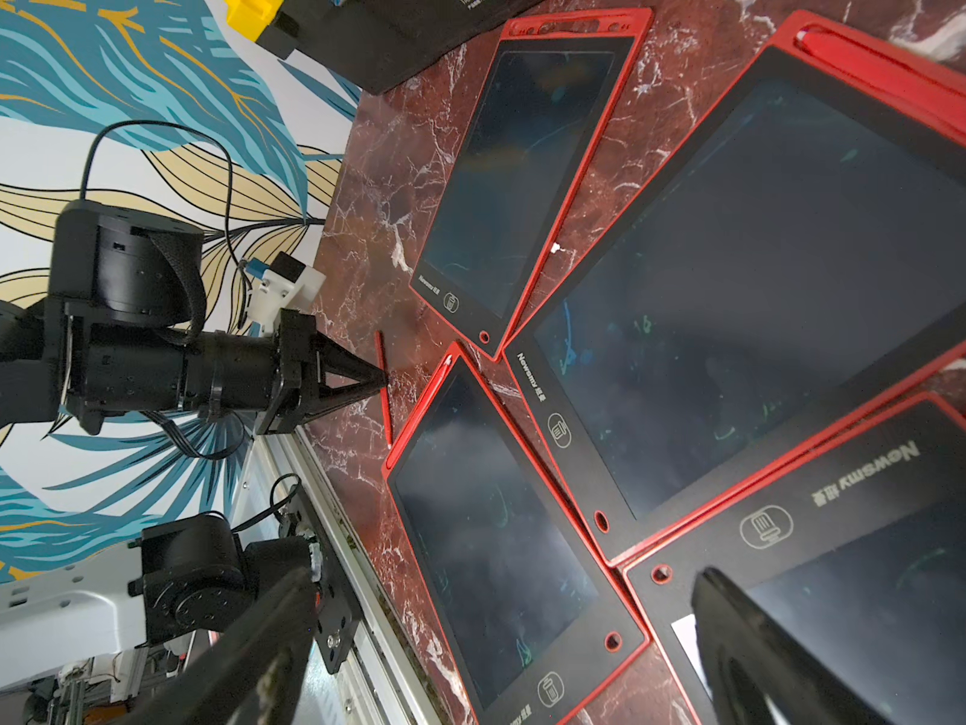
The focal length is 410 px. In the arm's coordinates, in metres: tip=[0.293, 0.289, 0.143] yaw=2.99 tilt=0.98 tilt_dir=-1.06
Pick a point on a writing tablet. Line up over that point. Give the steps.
Writing tablet: pixel (544, 632)
Going straight down, the gripper lands at: (694, 531)
Offset right in the image ≈ -0.091 m
Offset up in the image ≈ -0.061 m
Image right, in the arm's axes = (cos(yaw), sin(yaw)) = (cos(2.99), sin(2.99)) = (-0.989, 0.151)
Image up, in the arm's axes = (-sin(yaw), cos(yaw)) = (-0.151, -0.989)
Move = offset right · image right + offset up · image up = -0.091 · (-0.989, 0.151) + (-0.061) · (-0.151, -0.989) = (0.099, 0.047) m
New position = tip + move = (0.293, 0.289) + (0.099, 0.047) = (0.392, 0.336) m
Length of the move = √(0.099² + 0.047²) = 0.110 m
Lined up before moving (within 0.02 m)? 0.110 ≥ 0.02, so no
